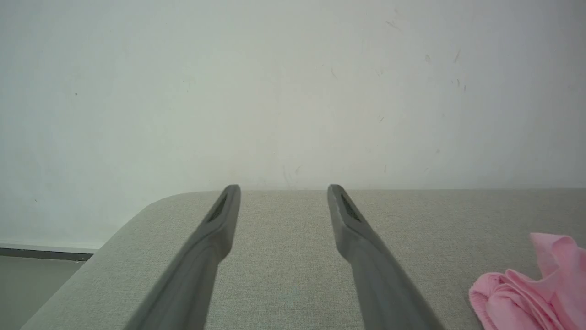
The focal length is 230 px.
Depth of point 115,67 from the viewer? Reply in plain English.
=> 49.4 centimetres from the camera.
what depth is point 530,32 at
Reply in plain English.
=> The depth is 43.8 centimetres.
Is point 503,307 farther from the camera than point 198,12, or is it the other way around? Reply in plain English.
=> point 198,12
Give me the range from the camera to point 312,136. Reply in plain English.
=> 55.2 centimetres or so.
